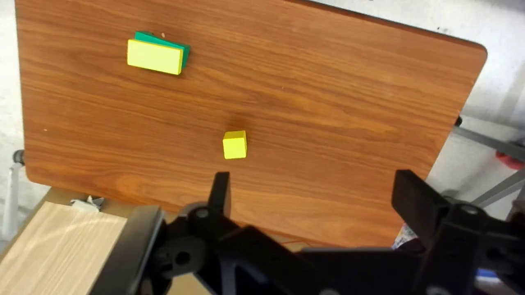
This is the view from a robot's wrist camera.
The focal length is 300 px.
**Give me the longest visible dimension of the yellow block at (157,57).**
In the real world, the longest dimension of the yellow block at (157,57) is about 6.2 cm.

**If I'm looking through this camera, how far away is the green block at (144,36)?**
Looking through the camera, the green block at (144,36) is about 35.7 cm away.

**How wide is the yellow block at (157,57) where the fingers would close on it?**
Side to side, the width of the yellow block at (157,57) is about 2.8 cm.

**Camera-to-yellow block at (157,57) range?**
The photo places the yellow block at (157,57) at a depth of 34.5 cm.

